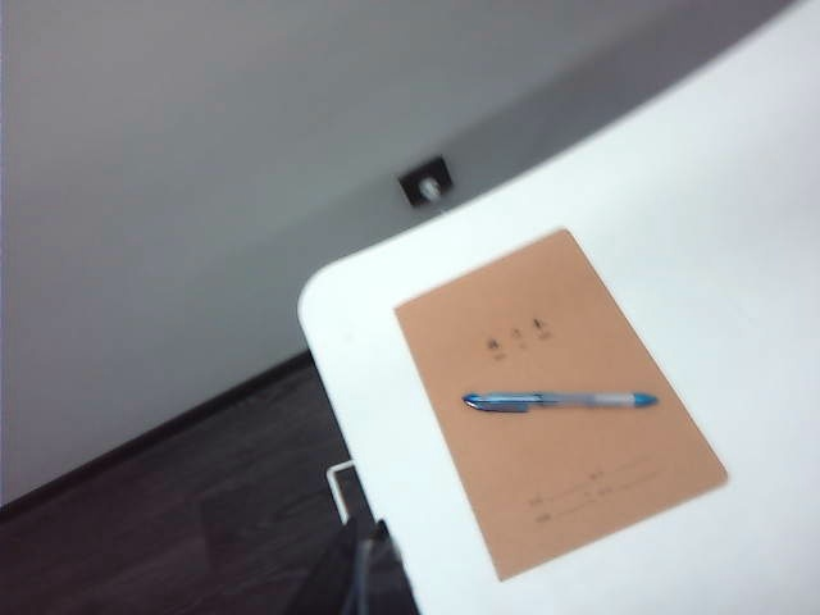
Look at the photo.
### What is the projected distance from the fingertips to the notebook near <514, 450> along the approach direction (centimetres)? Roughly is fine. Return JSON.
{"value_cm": 28}

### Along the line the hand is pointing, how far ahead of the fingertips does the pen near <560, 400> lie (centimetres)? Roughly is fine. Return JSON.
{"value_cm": 30}

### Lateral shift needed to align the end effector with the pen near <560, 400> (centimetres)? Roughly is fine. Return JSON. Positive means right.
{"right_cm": 12}

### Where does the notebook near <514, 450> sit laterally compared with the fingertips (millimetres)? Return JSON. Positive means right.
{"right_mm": 80}

